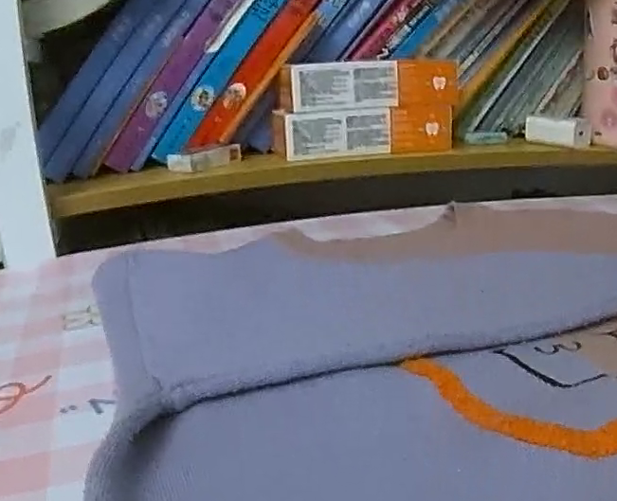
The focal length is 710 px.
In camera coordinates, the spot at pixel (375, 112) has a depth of 58.6 centimetres.
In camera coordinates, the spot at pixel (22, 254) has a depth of 50.7 centimetres.
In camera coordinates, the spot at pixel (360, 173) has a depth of 58.5 centimetres.
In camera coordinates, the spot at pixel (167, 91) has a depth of 59.2 centimetres.
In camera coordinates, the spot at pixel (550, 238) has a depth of 44.4 centimetres.
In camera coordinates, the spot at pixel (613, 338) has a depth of 29.9 centimetres.
